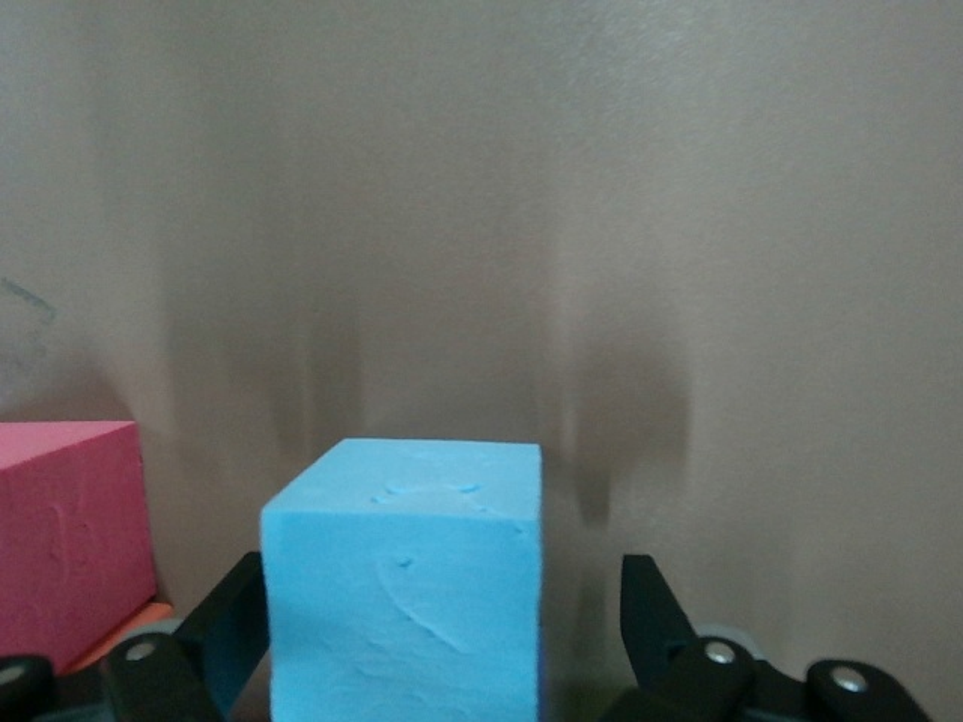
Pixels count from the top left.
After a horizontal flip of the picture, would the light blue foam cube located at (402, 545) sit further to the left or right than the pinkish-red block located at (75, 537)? Left.
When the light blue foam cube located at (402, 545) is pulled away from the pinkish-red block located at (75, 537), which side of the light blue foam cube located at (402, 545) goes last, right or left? Left.
